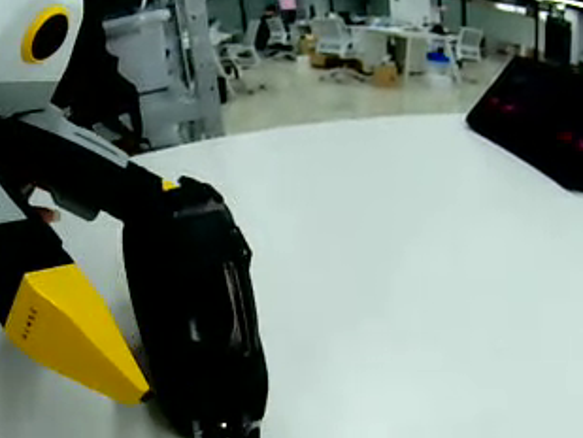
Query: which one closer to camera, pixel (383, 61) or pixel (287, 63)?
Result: Pixel (383, 61)
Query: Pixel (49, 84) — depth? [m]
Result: 0.15m
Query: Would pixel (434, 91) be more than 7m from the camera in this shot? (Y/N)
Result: N
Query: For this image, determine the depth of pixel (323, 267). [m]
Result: 0.25m
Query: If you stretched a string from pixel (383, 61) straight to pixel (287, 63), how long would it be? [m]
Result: 1.24m
